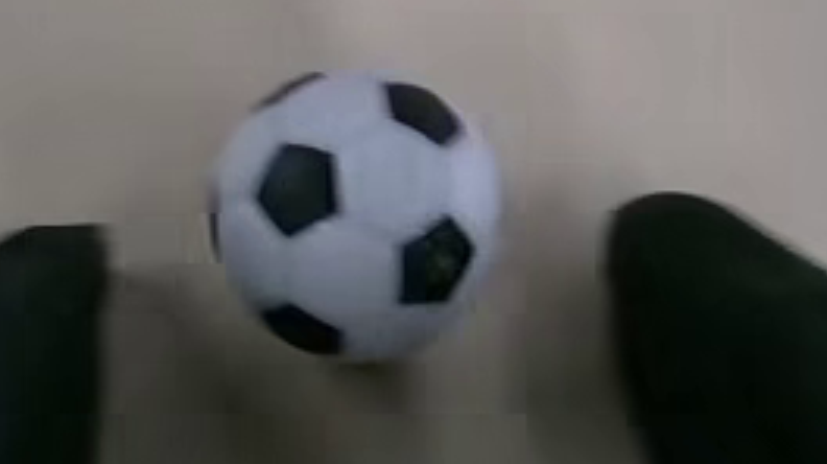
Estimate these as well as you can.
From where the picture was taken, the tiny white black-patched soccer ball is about 0.087 m away.
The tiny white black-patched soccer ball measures 0.021 m across.
